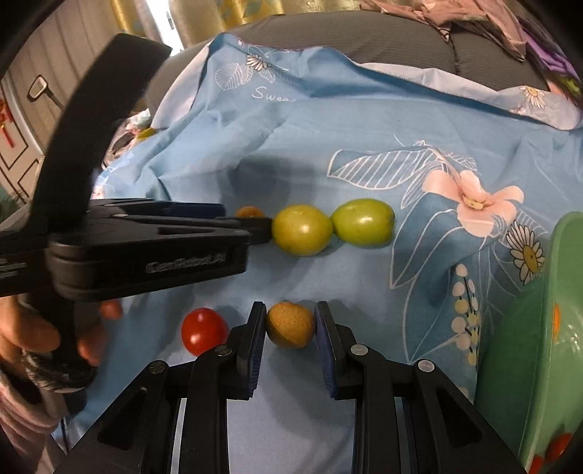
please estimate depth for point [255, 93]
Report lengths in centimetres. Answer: around 36.8 centimetres
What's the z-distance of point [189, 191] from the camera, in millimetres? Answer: around 217 millimetres
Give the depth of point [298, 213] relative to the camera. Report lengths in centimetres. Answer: around 14.0 centimetres
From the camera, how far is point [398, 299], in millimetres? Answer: around 126 millimetres
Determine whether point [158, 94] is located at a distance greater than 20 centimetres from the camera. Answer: yes
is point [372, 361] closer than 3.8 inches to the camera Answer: yes
